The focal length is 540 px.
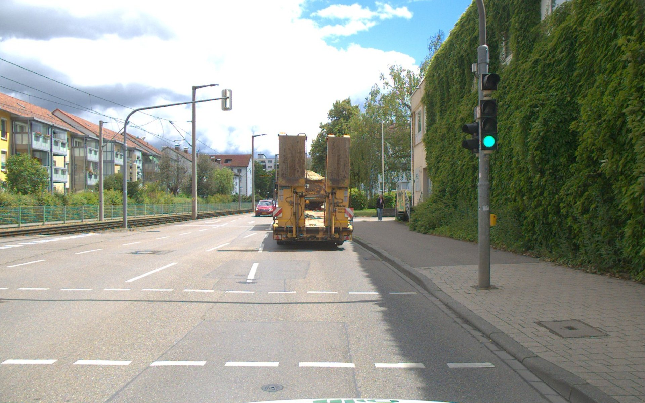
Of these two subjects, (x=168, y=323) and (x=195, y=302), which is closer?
(x=168, y=323)

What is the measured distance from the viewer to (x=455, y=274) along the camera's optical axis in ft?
34.8

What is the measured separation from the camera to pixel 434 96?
95.8ft

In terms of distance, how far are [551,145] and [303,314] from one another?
310 inches

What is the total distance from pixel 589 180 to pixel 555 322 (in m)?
5.07

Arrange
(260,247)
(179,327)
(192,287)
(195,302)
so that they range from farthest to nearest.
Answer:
(260,247) → (192,287) → (195,302) → (179,327)

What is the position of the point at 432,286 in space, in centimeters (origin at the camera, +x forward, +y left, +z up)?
(964, -186, -150)

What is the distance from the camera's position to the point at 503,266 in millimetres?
11524

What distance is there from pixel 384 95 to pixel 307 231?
33.4 metres

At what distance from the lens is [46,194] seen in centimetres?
4213

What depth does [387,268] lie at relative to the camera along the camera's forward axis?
12.8 meters

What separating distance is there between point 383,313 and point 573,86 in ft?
24.9

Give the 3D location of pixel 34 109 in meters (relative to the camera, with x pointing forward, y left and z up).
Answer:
(60.56, 32.71, 9.48)

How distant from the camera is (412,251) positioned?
1537cm

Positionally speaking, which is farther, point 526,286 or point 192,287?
point 192,287

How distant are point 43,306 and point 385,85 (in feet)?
155

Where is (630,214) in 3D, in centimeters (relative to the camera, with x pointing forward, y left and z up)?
(978, -546, -27)

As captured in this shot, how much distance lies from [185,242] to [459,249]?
34.0 ft

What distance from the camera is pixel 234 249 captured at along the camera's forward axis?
1776 centimetres

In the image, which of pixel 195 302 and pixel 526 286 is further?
pixel 526 286

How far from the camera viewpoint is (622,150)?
9649mm

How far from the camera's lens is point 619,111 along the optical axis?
9.35 meters

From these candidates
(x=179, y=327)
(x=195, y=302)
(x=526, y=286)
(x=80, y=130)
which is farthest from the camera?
(x=80, y=130)
